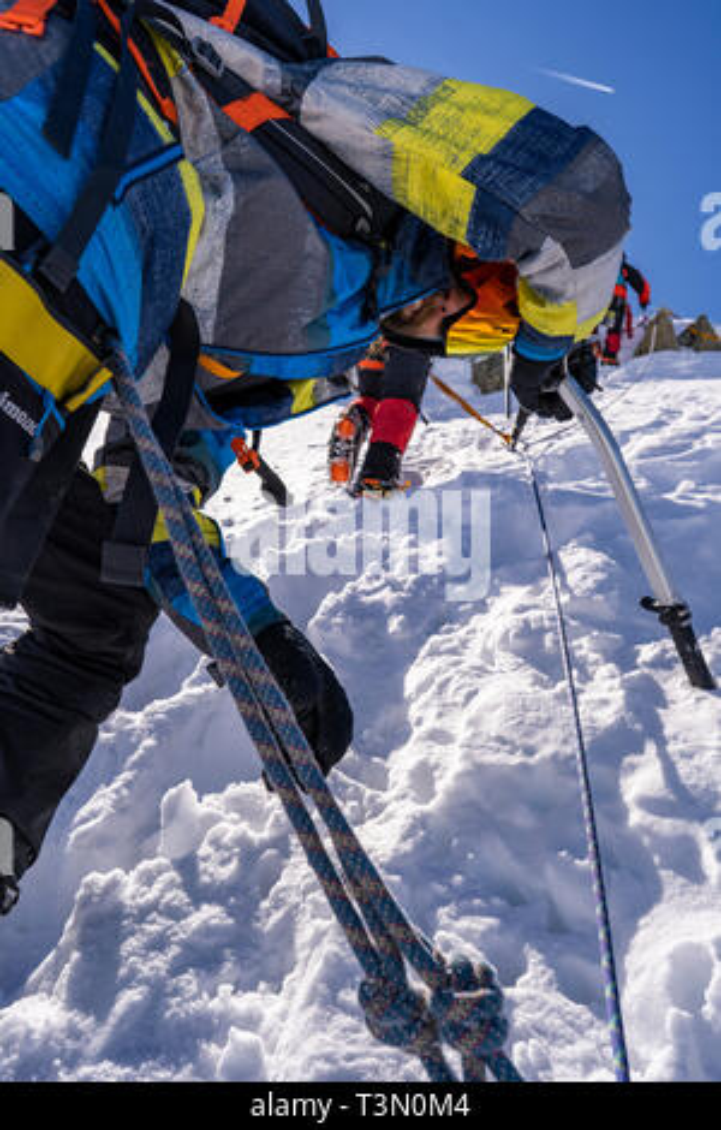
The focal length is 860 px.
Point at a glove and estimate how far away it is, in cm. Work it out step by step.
Location: (308, 691)
Edges: (275, 623), (342, 756)
Apparent size = sqrt((342 - 275)**2 + (756 - 623)**2) = 149 px
Real size ~ 17.6 cm
Distance from the camera = focal length * real size / apparent size = 860 * 17.6 / 149 = 101.6 cm
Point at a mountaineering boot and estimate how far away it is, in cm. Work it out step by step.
Location: (347, 443)
Edges: (335, 482), (359, 402)
Apparent size = sqrt((359 - 335)**2 + (482 - 402)**2) = 84 px
Real size ~ 22.5 cm
Distance from the camera = focal length * real size / apparent size = 860 * 22.5 / 84 = 230.4 cm
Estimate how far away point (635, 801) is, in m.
1.115
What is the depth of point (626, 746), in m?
1.209
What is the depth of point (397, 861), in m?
1.086
